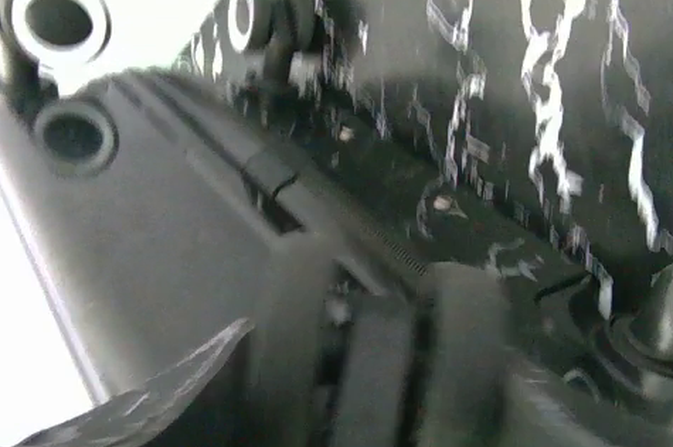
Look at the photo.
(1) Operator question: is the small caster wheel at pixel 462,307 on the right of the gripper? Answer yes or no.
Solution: yes
